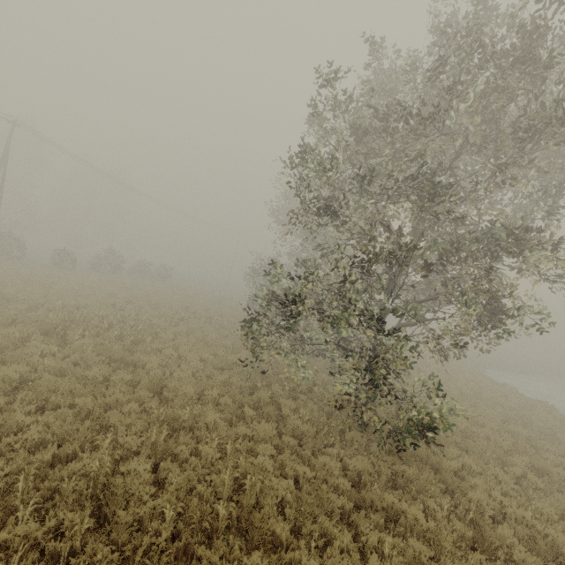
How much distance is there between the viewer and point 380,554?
214 inches

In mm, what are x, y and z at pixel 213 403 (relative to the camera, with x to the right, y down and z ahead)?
(-2376, 4163, 9688)

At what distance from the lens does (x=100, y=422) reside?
6945 mm

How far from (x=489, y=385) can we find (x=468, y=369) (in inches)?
192

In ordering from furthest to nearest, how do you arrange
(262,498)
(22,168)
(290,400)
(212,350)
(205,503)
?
(22,168) > (212,350) > (290,400) > (262,498) > (205,503)

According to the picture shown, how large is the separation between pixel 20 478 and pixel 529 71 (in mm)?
12747

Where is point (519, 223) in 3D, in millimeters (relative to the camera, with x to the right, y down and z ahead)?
(5854, -1450, 6977)

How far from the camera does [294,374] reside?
8.79 m

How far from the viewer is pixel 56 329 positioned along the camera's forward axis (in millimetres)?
11820

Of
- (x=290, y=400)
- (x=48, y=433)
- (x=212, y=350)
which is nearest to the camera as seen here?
(x=48, y=433)

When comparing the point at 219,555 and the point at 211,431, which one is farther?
the point at 211,431

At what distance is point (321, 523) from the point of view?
573 cm

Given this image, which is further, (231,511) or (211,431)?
(211,431)

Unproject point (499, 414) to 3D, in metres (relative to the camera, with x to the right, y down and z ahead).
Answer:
(11.26, 6.85, 14.67)

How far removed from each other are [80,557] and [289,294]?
297 inches

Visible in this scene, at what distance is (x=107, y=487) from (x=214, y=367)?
7.33 metres

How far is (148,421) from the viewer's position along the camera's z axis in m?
7.58

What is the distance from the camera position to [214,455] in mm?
6648

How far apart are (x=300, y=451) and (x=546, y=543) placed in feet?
19.6

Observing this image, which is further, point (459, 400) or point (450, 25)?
point (459, 400)

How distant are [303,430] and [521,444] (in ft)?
30.8
